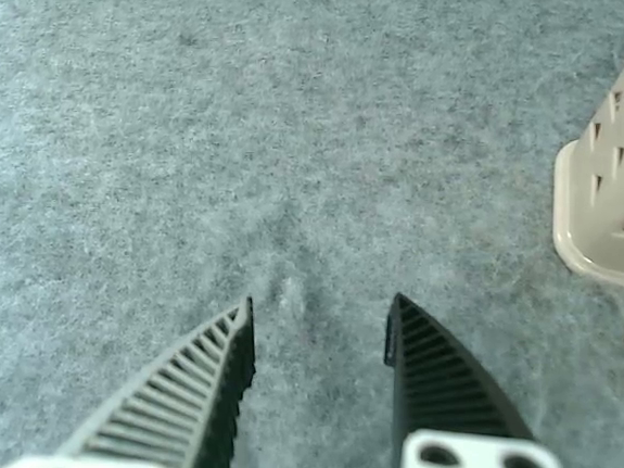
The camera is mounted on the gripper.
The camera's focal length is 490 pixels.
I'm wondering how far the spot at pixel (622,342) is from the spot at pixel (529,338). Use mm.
33 mm

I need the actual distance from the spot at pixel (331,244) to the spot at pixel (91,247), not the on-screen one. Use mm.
102 mm

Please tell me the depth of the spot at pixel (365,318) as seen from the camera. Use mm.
187 mm

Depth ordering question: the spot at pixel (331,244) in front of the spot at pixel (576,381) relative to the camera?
no

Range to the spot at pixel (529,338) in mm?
181 mm

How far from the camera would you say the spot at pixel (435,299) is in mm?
190 mm

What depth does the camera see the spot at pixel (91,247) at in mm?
208 mm

